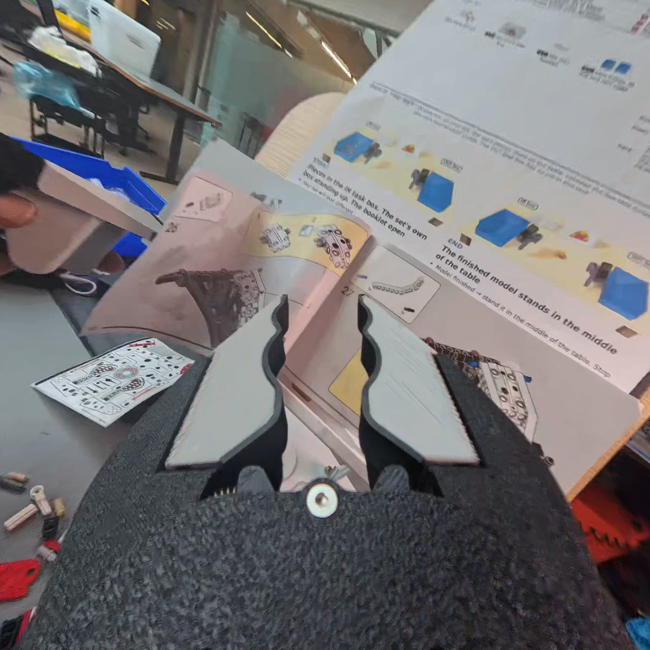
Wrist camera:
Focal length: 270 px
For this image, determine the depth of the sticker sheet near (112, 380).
About 297 mm from the camera.
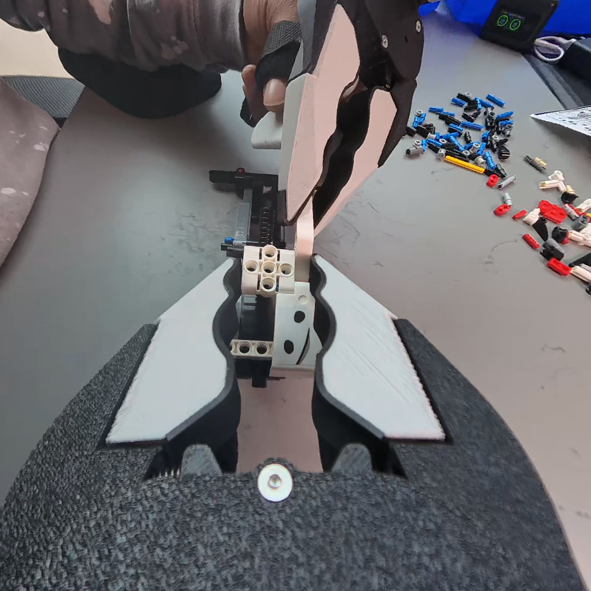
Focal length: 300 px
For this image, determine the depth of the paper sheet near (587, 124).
About 349 mm from the camera.
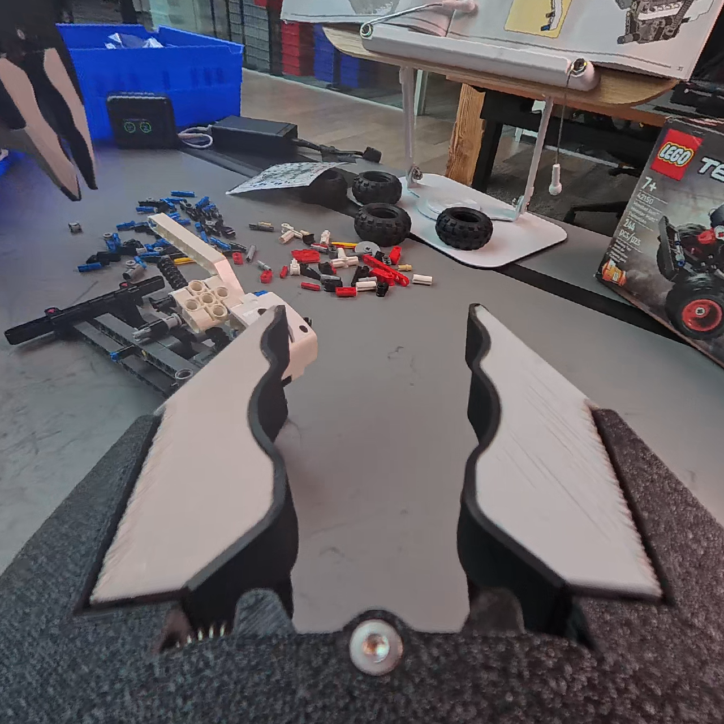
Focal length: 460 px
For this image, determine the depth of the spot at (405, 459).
About 249 mm from the camera.
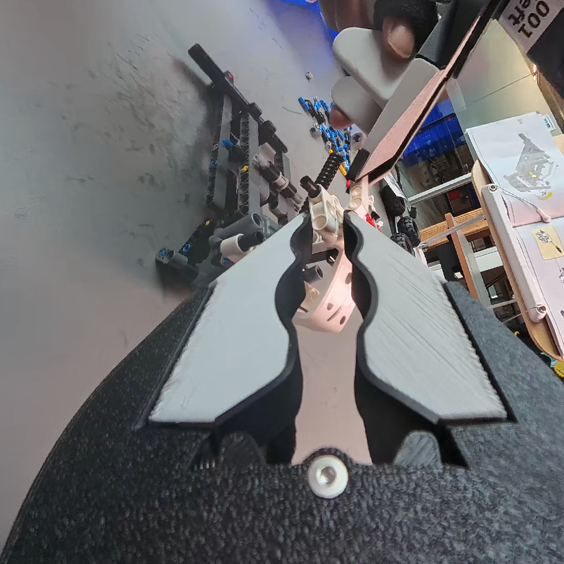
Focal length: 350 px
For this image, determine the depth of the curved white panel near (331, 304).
About 148 mm from the camera.
